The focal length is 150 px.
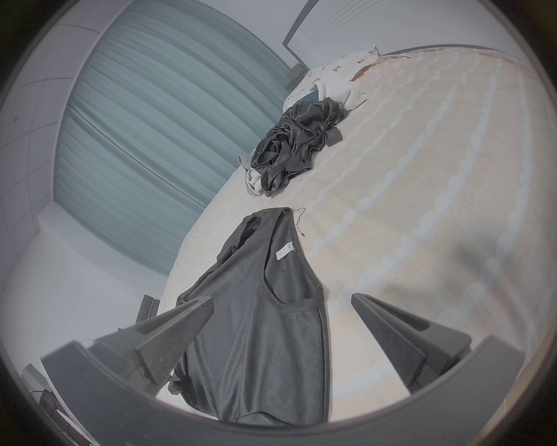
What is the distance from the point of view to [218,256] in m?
0.370

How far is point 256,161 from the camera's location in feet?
1.204

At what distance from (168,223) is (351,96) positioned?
2.144 metres

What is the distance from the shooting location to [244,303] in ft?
0.793

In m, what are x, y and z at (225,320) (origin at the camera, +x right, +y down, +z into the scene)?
(-0.102, 0.188, 0.252)

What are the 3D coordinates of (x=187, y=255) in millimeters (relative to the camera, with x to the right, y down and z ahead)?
(-567, 200, 850)

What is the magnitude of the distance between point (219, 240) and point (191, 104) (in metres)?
1.427

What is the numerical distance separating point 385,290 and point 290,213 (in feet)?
0.661

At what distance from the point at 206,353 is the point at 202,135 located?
1634 millimetres

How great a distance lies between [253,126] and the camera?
1316 mm

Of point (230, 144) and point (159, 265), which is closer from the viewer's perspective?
point (230, 144)

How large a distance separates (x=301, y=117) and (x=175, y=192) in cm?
168.1

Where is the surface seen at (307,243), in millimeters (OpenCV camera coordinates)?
(43, 30, 220)

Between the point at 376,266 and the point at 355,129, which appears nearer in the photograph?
the point at 376,266

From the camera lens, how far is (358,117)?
0.977 feet

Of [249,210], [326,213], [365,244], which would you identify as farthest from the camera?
[249,210]

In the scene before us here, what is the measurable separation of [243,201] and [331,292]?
1.539 feet

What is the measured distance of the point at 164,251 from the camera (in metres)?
1.909

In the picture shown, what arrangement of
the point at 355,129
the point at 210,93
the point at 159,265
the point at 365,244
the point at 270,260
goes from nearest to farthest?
the point at 365,244 < the point at 270,260 < the point at 355,129 < the point at 210,93 < the point at 159,265

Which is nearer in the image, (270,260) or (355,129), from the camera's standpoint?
(270,260)

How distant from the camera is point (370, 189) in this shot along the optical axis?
184mm

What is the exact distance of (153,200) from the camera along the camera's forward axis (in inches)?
57.76

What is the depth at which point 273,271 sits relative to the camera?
0.230m
